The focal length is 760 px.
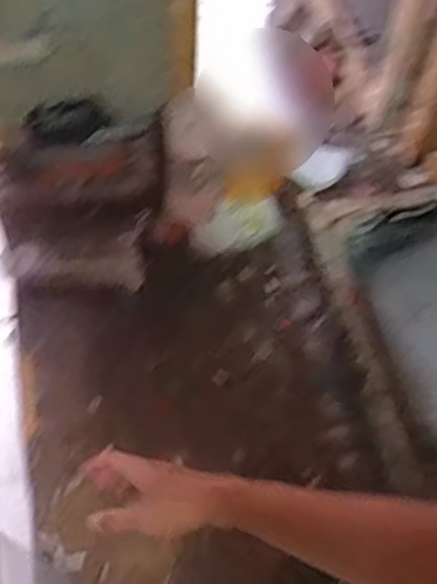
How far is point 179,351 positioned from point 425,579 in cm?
55.7

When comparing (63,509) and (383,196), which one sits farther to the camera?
(383,196)

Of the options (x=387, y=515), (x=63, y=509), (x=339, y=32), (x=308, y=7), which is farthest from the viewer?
(x=308, y=7)

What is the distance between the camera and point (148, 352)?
1.007 m

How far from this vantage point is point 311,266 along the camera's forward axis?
3.629 feet

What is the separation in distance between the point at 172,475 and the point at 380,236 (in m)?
0.608

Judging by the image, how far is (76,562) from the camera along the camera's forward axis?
885 millimetres

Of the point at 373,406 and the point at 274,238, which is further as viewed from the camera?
the point at 274,238

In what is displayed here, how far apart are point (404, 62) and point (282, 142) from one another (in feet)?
0.989

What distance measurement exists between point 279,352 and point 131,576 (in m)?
0.347

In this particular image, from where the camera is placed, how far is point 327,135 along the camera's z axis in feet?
4.059

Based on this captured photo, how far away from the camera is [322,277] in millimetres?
1084

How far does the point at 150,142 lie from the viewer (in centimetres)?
111.3

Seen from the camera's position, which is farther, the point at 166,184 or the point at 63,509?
the point at 166,184

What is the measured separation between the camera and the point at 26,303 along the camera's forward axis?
101.5 cm

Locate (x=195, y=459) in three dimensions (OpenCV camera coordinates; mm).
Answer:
(-31, 220, 982)

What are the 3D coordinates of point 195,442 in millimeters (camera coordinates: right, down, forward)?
(-31, 199, 985)

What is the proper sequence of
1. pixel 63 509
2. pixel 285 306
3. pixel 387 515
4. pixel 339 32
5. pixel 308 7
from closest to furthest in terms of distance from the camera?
pixel 387 515
pixel 63 509
pixel 285 306
pixel 339 32
pixel 308 7

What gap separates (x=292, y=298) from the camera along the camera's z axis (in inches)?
42.28

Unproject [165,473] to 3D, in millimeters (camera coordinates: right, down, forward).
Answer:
(-48, 164, 674)

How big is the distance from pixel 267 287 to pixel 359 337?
0.508ft

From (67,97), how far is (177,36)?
17.3 cm

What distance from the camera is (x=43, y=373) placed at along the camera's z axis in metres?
0.988
